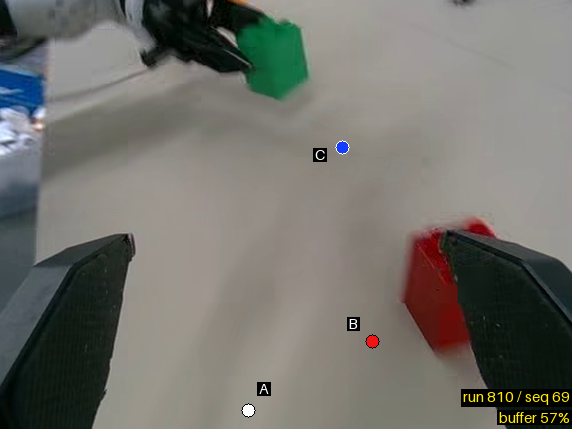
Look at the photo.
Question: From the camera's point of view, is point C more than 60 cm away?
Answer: No

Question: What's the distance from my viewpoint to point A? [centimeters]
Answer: 16.8 cm

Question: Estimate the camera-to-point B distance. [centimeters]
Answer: 18.7 cm

